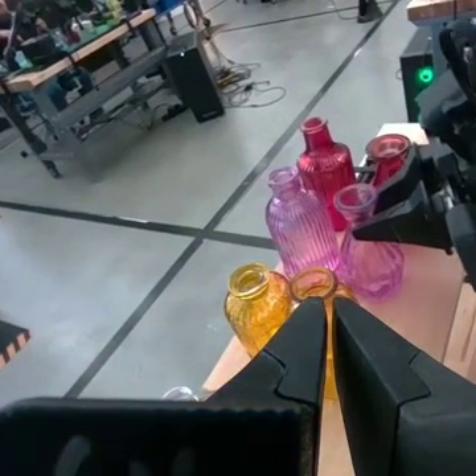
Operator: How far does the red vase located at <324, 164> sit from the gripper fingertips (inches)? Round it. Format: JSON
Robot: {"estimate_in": 14}
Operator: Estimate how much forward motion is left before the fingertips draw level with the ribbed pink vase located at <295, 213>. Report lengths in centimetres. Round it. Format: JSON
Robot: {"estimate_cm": 28}
